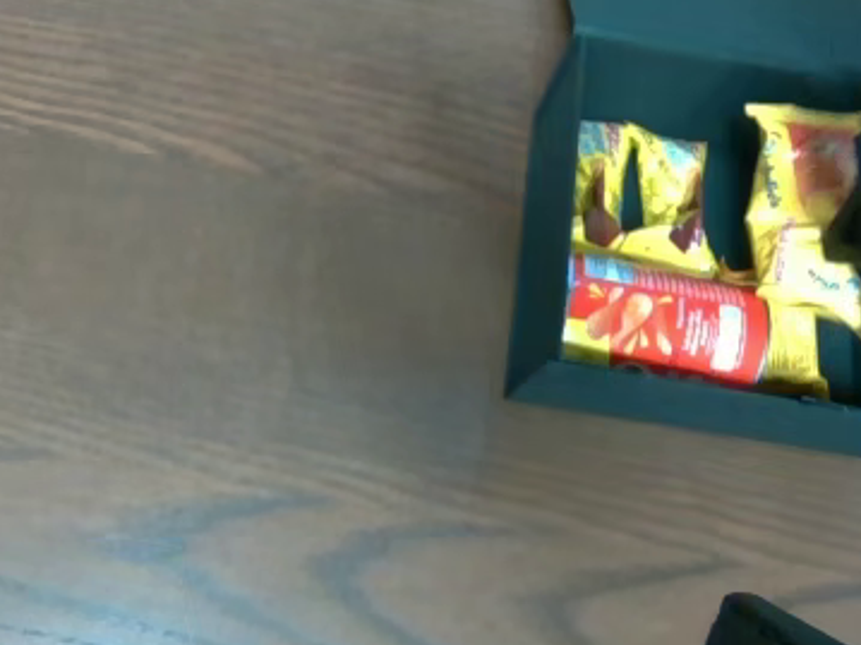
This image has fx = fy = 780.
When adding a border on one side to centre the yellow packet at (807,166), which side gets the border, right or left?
right
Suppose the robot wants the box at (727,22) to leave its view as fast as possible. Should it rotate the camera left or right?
left
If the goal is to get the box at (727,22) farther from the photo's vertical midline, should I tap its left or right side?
left
